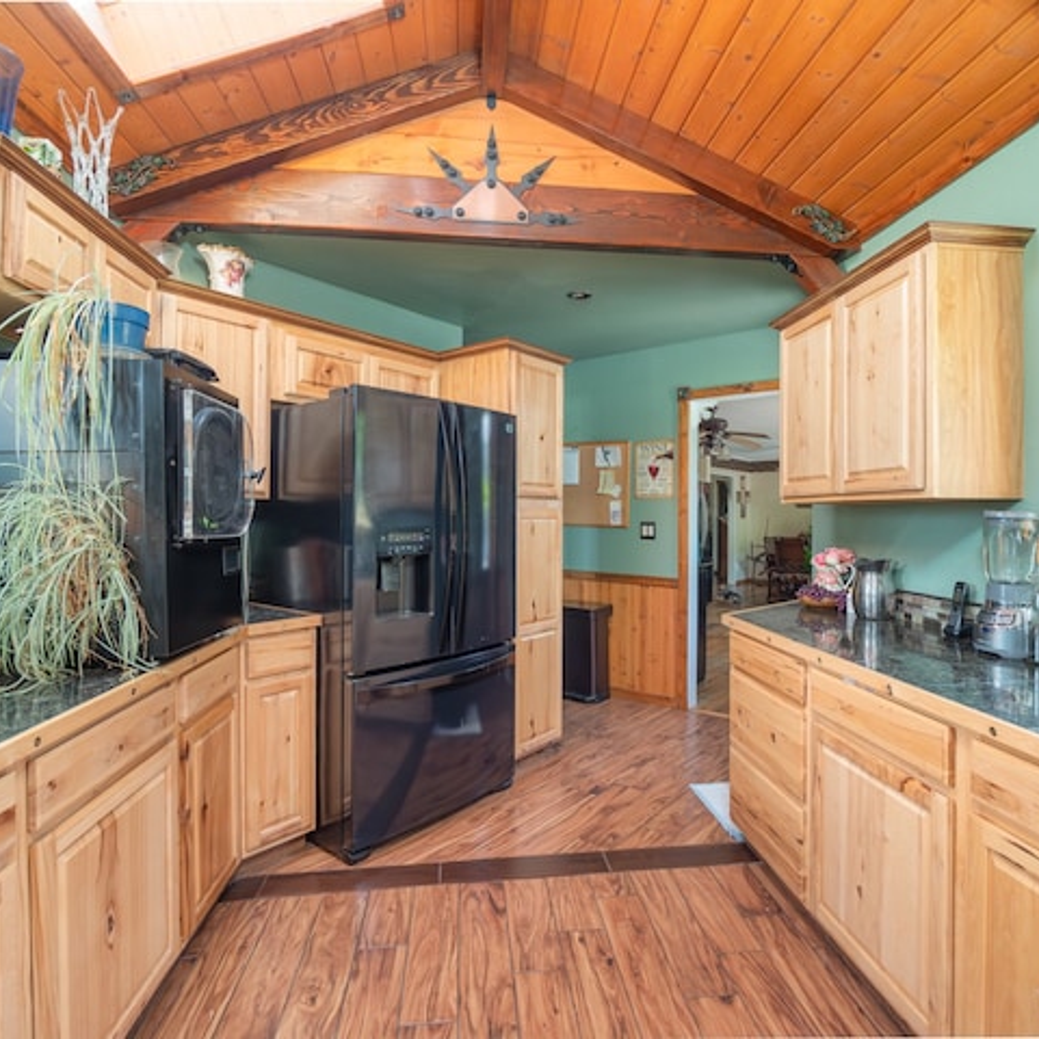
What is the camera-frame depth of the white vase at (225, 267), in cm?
243.6
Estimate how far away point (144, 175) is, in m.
2.178
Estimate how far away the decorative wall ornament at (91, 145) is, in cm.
177.9
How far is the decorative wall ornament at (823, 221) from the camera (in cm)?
246.3
